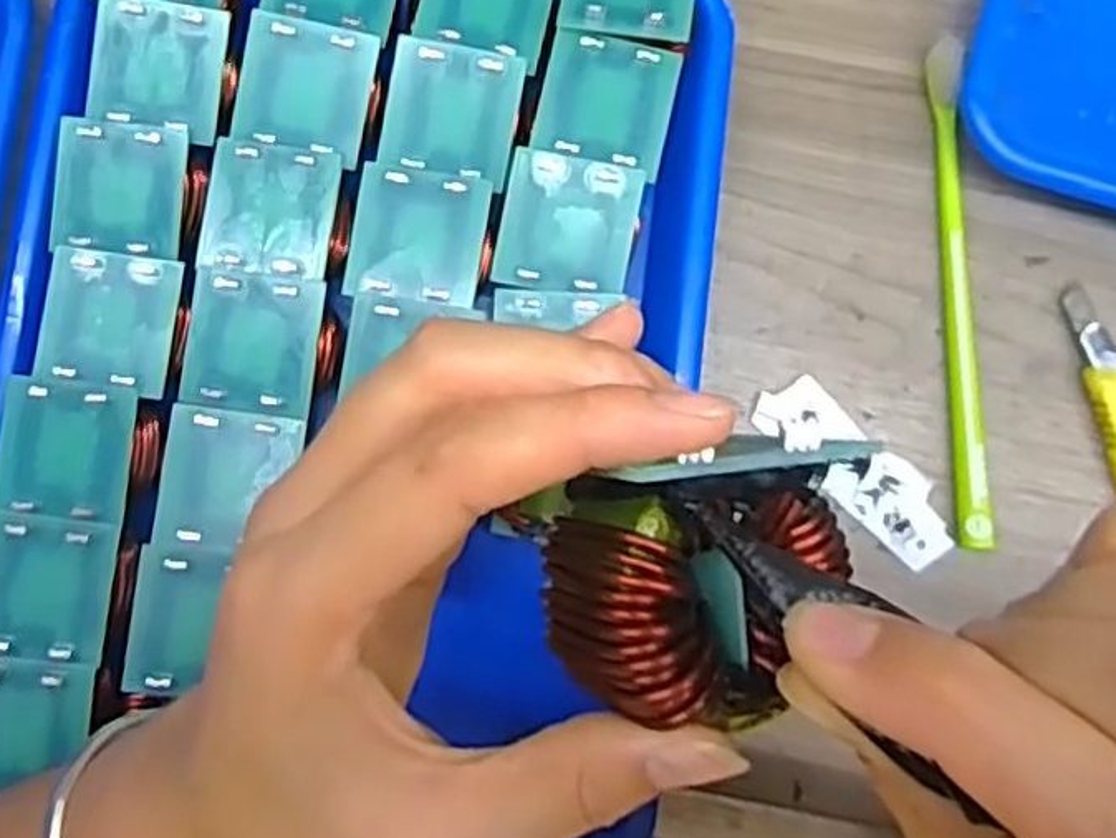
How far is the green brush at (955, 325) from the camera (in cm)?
39.2
